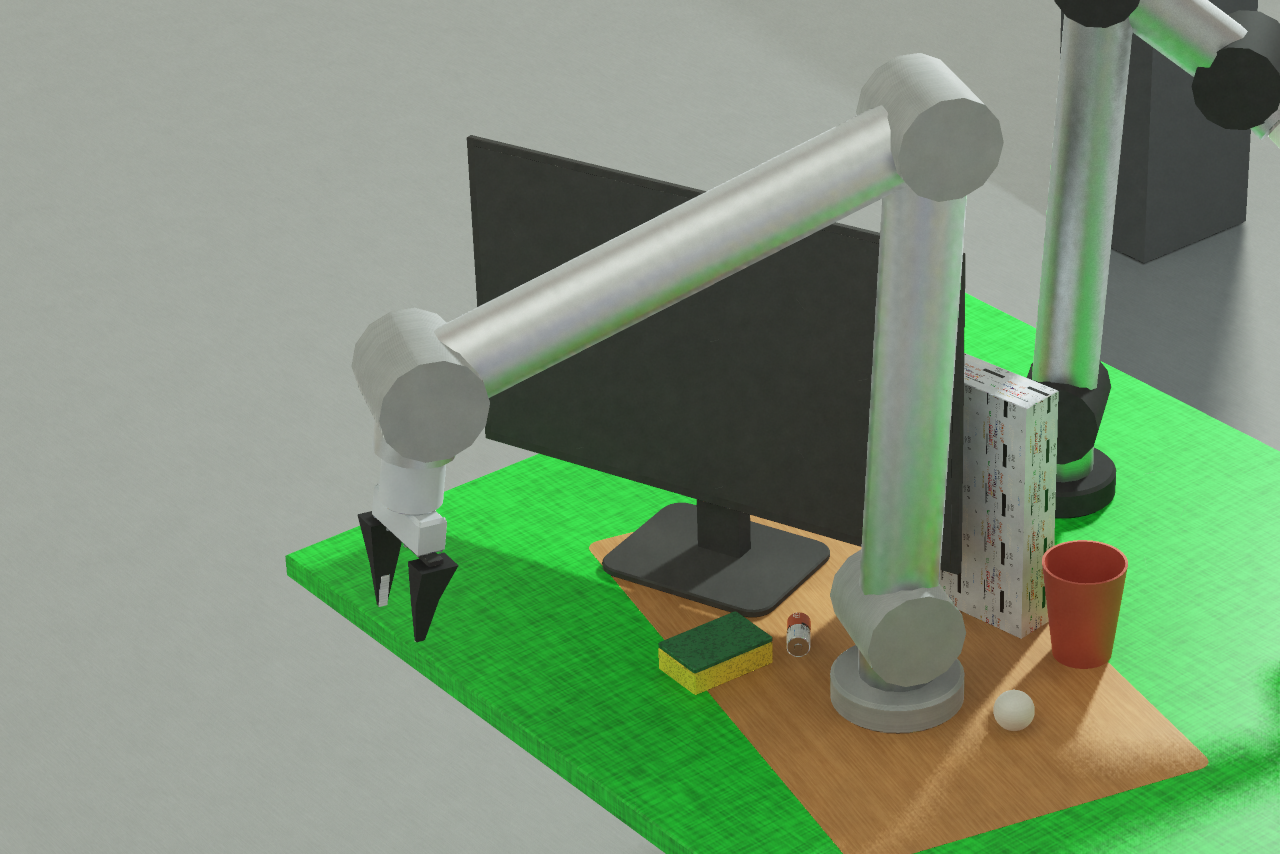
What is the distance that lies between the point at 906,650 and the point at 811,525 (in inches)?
11.33

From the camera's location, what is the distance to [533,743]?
145.01 inches

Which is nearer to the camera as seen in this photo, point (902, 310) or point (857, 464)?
point (902, 310)

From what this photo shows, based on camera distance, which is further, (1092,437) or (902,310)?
(1092,437)

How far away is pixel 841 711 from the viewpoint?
3.680 metres

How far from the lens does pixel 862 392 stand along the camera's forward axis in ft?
12.273

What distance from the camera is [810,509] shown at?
3852 mm

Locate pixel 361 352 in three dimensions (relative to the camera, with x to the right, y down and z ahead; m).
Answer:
(-0.267, -0.071, 3.368)

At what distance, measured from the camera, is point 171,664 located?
16.490 ft

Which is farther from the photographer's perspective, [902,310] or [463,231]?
[463,231]

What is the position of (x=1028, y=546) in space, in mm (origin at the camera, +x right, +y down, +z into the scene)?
(416, 128, 3757)

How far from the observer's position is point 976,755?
11.869ft

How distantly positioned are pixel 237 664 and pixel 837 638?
144.0 cm

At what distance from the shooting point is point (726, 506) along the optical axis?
3.918m

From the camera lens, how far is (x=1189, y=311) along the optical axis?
5.874m

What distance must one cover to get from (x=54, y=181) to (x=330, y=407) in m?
1.071

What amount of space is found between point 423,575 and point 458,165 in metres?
3.155
